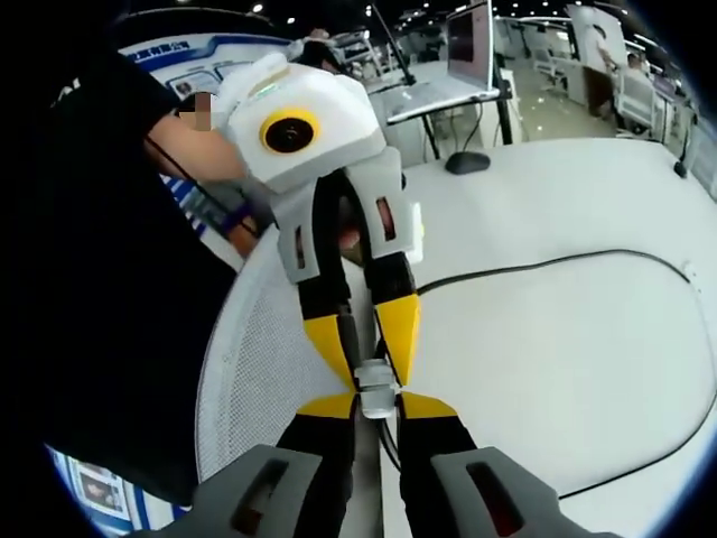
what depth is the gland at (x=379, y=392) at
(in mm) 113
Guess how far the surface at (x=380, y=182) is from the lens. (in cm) 12.3
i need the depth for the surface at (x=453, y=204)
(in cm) 39.4
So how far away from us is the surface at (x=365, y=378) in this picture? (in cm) 11.8
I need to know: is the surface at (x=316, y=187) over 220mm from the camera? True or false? False
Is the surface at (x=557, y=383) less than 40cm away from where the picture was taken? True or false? True
